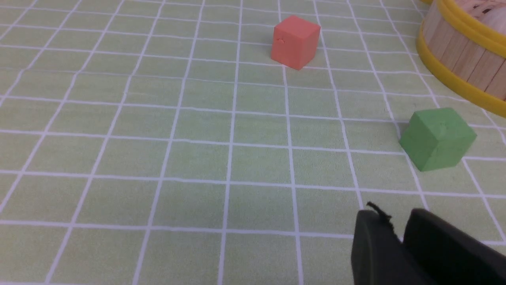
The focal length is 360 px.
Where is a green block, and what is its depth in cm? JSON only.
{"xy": [438, 137], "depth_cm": 26.1}
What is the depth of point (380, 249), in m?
0.092
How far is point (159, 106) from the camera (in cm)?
31.0
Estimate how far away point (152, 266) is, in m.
0.210
